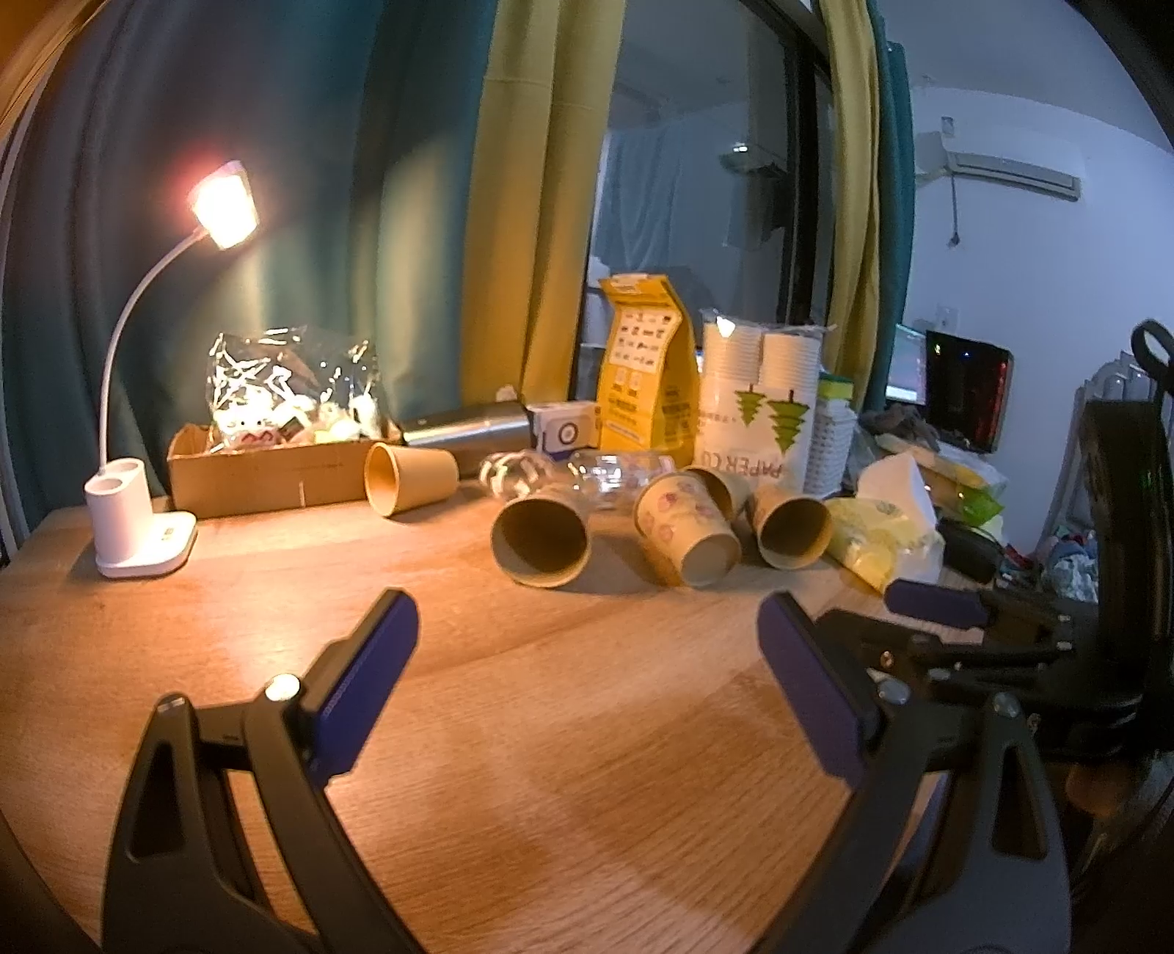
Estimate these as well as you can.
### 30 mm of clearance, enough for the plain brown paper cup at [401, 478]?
no

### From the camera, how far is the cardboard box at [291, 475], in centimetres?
37.9 cm, roughly.

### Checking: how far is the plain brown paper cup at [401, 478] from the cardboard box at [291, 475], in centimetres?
I get 12.2 cm.

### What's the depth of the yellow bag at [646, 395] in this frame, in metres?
Around 0.553 m.

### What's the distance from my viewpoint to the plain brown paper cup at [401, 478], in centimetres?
I'd say 39.2 cm.

